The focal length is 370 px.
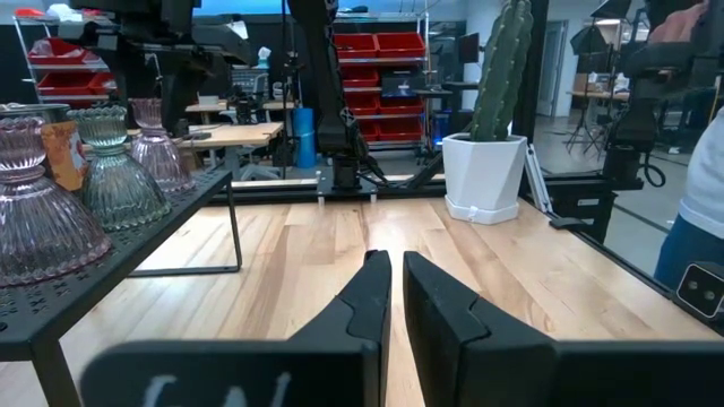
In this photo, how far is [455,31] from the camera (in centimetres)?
440.9

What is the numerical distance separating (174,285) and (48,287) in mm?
273

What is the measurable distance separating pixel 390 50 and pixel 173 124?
456.4 centimetres

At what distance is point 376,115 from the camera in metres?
4.798

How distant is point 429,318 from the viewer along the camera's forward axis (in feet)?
0.256

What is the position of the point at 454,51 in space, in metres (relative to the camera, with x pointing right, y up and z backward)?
(1.088, 1.901, -4.455)

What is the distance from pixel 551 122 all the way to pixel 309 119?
288.3cm

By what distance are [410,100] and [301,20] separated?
436.4 cm

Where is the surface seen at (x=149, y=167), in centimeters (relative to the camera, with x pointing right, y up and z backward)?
(-20.6, 3.8, -34.8)

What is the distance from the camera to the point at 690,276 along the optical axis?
383 millimetres

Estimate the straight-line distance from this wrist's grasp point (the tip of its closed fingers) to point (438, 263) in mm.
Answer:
408

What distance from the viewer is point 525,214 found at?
0.673 metres

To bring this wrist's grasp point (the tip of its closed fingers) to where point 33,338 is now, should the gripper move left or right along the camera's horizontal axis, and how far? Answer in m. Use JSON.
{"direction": "left", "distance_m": 0.164}

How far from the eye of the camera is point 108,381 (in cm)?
3.5

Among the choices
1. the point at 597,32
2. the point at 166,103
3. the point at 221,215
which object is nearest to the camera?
the point at 166,103

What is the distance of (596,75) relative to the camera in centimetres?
400.0

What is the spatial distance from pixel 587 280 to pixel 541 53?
0.410 m

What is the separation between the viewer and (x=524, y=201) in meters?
0.739

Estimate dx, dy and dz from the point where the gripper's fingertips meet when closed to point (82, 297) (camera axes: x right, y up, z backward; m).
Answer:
(-0.168, -0.032, -0.092)

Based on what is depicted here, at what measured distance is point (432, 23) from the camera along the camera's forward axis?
444.2 centimetres

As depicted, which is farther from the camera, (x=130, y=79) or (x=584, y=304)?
(x=584, y=304)

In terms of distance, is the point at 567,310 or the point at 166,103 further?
the point at 567,310

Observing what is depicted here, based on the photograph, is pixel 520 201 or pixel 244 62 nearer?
pixel 244 62

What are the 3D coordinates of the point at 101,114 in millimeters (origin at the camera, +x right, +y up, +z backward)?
(-209, 73, -287)

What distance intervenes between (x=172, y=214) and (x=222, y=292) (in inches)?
6.41

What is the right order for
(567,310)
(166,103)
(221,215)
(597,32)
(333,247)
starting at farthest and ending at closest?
(597,32), (221,215), (333,247), (567,310), (166,103)

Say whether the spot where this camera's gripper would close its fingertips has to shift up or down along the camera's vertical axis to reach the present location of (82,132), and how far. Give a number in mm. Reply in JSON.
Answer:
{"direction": "up", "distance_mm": 77}
